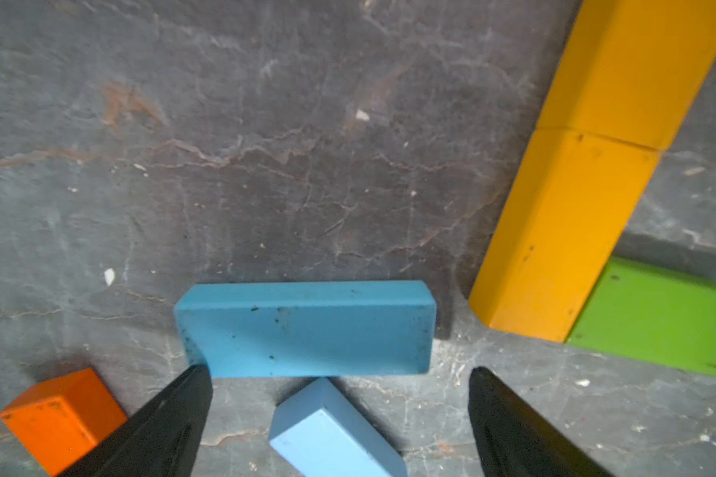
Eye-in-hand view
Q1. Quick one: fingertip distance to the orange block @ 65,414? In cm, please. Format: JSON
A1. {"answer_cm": 10.3}

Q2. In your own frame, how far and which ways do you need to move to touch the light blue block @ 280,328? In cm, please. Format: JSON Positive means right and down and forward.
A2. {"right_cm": -1.9, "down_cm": -2.0, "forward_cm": 0.4}

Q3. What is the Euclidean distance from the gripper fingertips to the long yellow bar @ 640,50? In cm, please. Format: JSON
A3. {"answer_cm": 12.3}

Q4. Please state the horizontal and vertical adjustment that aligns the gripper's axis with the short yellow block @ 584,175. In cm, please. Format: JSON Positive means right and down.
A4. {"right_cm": 7.0, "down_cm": -6.7}

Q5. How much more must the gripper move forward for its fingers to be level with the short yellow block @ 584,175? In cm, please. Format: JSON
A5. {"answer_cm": 1.1}

